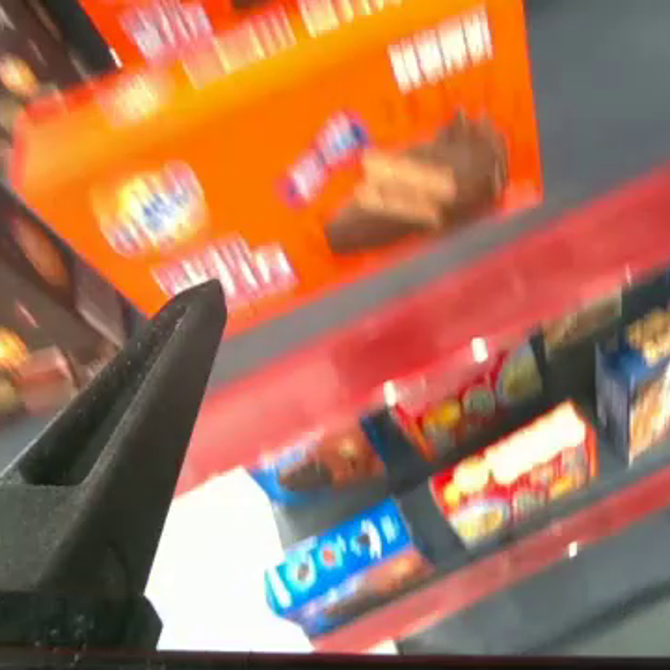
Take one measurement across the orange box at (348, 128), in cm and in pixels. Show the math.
Actual span ≈ 15.4 cm
Edge pixels: (71, 245), (525, 54)
Apparent span = √((525 − 71)² + (245 − 54)²) = 493 px
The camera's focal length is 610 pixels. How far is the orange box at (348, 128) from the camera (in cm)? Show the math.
Depth = focal length × actual span / apparent span = 610 × 15.4 / 493 = 19.1 cm
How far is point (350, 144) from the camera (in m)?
0.195
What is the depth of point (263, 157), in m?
0.189
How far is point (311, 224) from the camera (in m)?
0.215
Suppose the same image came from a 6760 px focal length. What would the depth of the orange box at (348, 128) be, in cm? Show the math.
Depth = focal length × actual span / apparent span = 6760 × 15.4 / 493 = 211.2 cm
